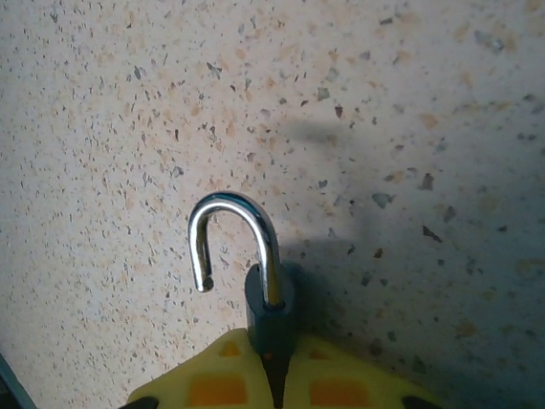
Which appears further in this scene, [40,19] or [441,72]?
[40,19]

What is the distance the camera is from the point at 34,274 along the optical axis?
0.247 meters

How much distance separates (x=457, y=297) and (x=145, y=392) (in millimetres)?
60

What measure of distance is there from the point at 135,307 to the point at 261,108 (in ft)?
0.355

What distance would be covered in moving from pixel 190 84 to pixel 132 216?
0.062m

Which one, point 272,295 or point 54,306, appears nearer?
point 272,295

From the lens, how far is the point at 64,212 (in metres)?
0.195

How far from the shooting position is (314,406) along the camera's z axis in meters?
0.060

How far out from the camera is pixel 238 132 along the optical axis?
0.102 m

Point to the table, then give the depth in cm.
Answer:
(425, 98), 7.0 cm

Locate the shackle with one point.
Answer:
(234,223)

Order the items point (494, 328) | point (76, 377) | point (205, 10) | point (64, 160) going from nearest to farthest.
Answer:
point (494, 328) < point (205, 10) < point (64, 160) < point (76, 377)

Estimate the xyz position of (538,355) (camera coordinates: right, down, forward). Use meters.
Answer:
(0.046, 0.026, 0.063)

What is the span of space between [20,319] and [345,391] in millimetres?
315

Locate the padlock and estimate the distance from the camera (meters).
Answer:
[271,304], 0.075 meters

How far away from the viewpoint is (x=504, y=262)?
65mm

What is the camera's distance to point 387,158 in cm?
7.6

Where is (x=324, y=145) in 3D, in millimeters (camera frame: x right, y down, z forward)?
(12, -13, 85)

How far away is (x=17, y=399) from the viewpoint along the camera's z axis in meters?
0.348

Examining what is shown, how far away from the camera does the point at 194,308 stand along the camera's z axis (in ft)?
0.424
